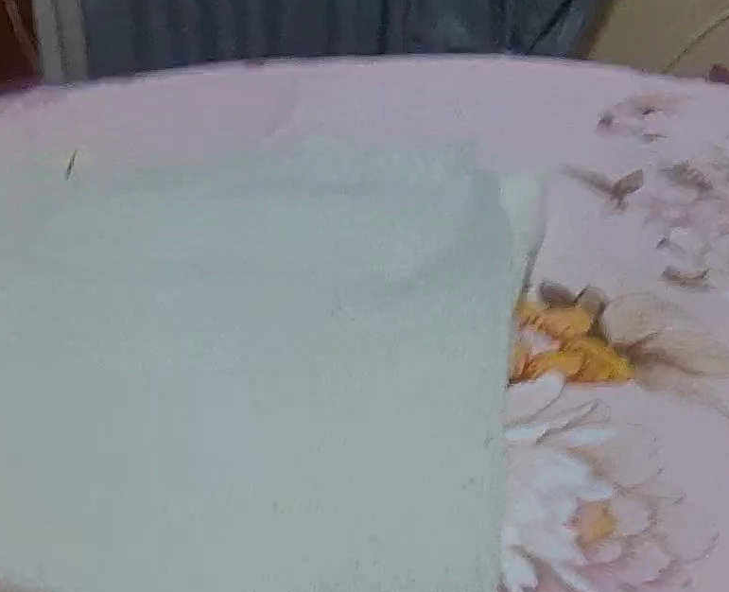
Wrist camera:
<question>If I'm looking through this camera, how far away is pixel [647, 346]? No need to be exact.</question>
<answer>Around 25 centimeters.</answer>
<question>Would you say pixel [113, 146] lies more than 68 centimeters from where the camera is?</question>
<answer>no</answer>
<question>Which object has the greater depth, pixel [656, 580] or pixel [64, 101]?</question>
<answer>Probably pixel [64, 101].</answer>
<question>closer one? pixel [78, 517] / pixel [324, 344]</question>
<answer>Looks like pixel [78, 517].</answer>
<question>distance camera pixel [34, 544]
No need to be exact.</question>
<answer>The camera is 17 centimeters from pixel [34, 544].</answer>
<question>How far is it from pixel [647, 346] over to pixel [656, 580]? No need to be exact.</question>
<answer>About 11 centimeters apart.</answer>
